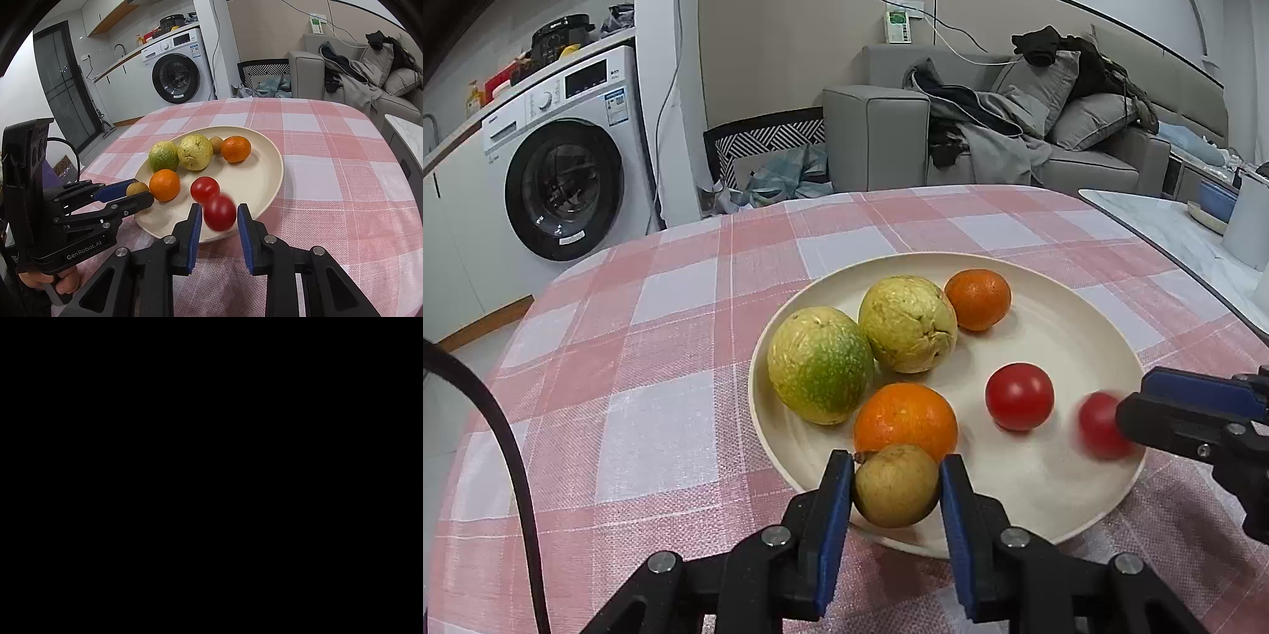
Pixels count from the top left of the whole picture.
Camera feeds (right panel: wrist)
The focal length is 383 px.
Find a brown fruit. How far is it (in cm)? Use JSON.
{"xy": [896, 486], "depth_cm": 10.7}
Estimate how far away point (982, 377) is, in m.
0.20
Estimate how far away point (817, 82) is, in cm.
131.6
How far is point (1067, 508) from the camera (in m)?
0.14
